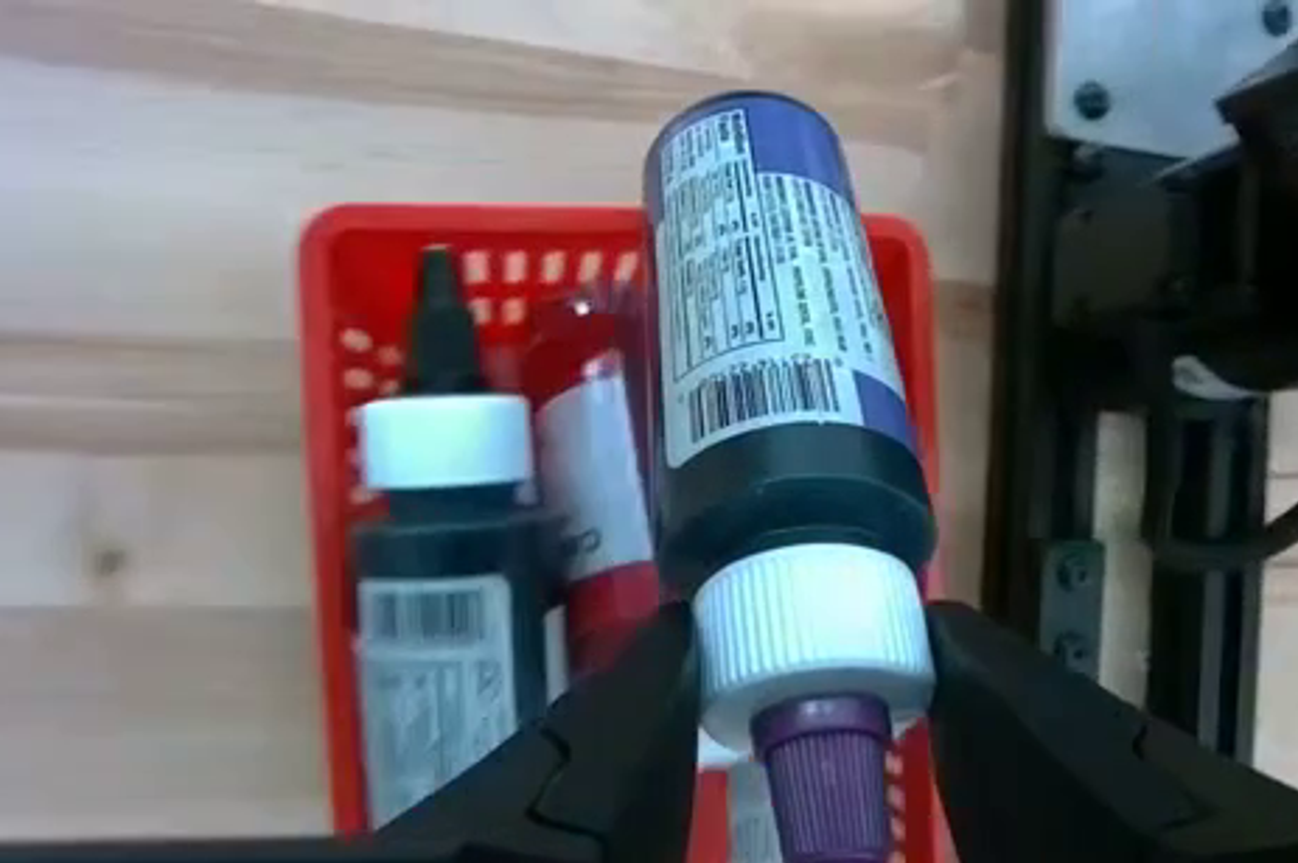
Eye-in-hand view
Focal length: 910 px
Operator: If you convert top-origin pixel y to y-up coordinates using y' = height - y, which has the larger y', the purple-labelled bottle near 794,522 or the purple nozzle near 825,732?
Robot: the purple-labelled bottle
Operator: Suppose the white cap near 441,438 gets bumped leftward in the photo. Does that move it toward the centre?
Robot: no
Operator: If the robot exchanged the positions of the white cap near 441,438 and the purple-labelled bottle near 794,522, would the purple-labelled bottle near 794,522 appear on the left or right of the white cap near 441,438?
Robot: left
